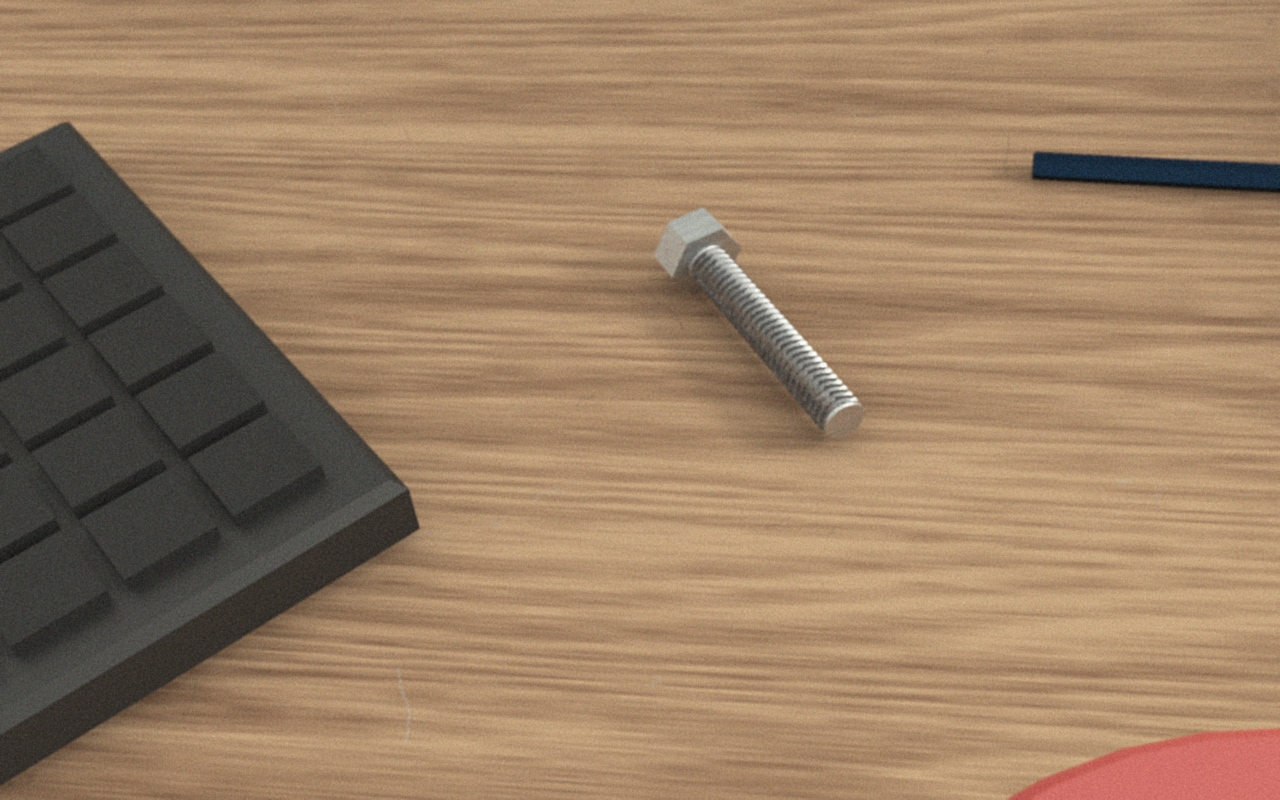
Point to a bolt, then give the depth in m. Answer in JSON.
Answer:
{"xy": [756, 318], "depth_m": 0.324}

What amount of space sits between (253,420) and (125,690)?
50mm

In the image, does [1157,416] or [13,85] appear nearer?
[1157,416]

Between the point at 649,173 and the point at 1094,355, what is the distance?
0.314 feet

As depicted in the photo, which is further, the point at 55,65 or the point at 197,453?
the point at 55,65

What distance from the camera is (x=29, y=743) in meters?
0.280

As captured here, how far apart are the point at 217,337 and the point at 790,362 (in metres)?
0.099

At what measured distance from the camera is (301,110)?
0.393m

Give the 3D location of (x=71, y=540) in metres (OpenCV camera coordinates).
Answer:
(-0.089, 0.022, 0.293)

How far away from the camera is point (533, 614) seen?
29.6 cm

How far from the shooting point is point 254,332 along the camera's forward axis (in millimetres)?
327

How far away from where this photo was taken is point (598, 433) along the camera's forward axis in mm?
321

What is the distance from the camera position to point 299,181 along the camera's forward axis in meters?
0.377

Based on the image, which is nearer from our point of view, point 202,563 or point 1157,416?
point 202,563

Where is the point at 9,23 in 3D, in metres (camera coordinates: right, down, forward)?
(-0.143, -0.085, 0.427)

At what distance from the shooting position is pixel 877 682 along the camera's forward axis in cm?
28.1

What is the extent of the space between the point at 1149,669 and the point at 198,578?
14.4 cm

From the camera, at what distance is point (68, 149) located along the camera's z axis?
1.208 ft
